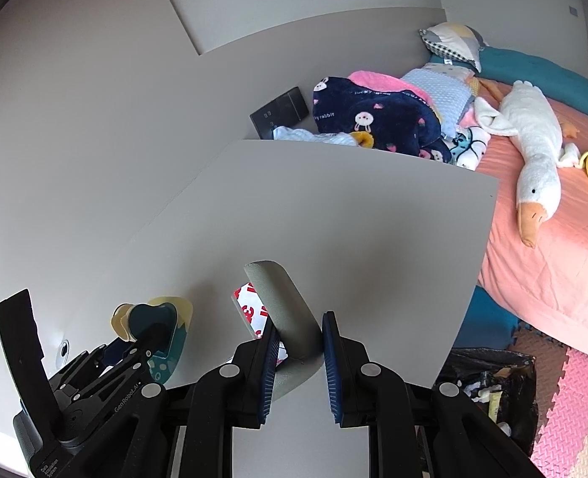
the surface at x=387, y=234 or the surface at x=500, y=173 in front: The surface at x=387, y=234.
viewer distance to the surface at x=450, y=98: 64.3 cm.
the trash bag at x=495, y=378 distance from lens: 55.9 cm.
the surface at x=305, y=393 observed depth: 17.1 cm.
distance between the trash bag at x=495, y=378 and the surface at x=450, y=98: 93.4 cm.
